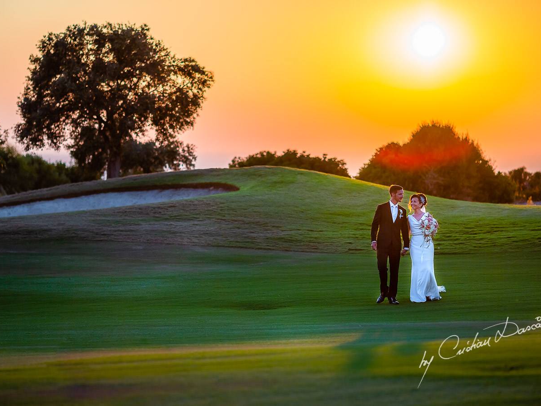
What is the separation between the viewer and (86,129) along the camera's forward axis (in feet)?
185

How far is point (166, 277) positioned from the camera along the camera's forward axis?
1854 centimetres

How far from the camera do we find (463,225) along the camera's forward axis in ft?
101

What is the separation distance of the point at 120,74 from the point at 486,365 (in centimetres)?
5335

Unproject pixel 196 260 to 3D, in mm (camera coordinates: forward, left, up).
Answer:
(22862, 2675, -2091)

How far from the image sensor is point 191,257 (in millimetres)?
23615

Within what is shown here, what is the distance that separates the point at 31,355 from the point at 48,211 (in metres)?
38.5

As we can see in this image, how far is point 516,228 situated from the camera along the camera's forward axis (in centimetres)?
2891

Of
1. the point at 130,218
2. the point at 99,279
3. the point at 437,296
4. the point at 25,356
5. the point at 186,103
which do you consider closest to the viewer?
the point at 25,356

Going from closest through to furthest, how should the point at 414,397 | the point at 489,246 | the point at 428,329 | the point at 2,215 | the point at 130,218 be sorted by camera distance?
the point at 414,397 < the point at 428,329 < the point at 489,246 < the point at 130,218 < the point at 2,215

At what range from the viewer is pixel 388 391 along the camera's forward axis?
13.5ft

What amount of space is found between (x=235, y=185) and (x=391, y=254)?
31138mm

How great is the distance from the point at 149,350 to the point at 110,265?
51.3ft

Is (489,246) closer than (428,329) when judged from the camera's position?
No

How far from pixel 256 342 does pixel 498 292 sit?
7.65m

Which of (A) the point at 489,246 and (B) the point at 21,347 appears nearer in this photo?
(B) the point at 21,347

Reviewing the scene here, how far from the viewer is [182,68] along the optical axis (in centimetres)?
5848

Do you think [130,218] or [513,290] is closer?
[513,290]

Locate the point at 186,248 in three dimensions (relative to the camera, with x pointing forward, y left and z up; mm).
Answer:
(25496, 3364, -1842)

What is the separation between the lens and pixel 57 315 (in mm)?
11524

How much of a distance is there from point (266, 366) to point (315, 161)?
7404 cm

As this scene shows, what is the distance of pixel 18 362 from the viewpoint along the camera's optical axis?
5.53 meters

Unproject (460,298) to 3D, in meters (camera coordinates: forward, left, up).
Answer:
(12.35, -3.71, -1.87)
